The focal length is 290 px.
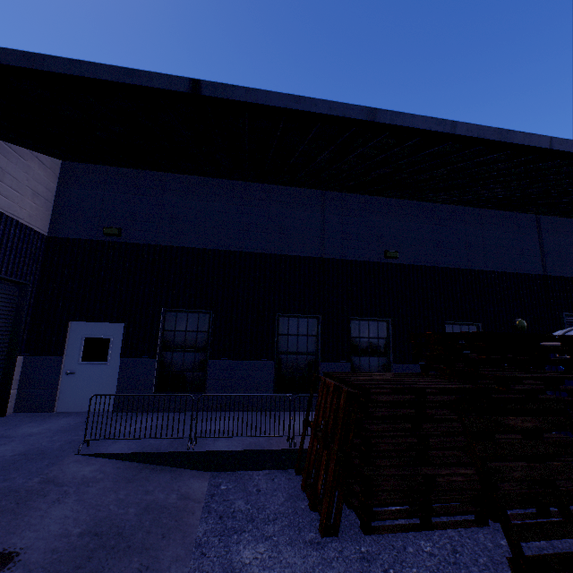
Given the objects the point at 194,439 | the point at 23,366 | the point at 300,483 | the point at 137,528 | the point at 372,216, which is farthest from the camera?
the point at 372,216

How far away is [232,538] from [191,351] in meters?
5.70

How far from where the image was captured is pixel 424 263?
1045 centimetres

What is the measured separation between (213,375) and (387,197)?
28.4 ft

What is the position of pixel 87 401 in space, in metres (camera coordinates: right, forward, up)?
(-5.63, 8.09, -3.25)

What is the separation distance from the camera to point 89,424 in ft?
22.7

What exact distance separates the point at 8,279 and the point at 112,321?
8.41 feet

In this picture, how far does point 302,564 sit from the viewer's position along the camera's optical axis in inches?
131

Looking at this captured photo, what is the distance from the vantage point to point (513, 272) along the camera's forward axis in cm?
1099

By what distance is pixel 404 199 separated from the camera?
10672 millimetres

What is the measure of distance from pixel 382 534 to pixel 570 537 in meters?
2.17

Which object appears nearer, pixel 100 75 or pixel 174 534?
pixel 100 75

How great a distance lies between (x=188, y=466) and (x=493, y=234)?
1270 centimetres

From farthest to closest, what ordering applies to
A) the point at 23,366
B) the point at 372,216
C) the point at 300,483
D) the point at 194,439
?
the point at 372,216 > the point at 23,366 > the point at 194,439 > the point at 300,483

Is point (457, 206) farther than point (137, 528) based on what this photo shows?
Yes

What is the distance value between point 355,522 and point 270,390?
4.93m

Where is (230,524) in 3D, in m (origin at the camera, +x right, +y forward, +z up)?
(-0.78, 4.01, -3.33)

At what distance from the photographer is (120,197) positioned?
30.0ft

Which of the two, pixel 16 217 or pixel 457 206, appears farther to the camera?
pixel 457 206

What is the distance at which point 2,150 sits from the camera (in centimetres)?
688

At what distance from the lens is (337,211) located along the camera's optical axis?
33.7 feet

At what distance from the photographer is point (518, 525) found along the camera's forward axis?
3.40 meters

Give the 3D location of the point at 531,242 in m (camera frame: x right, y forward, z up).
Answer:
(9.72, 11.38, 1.76)
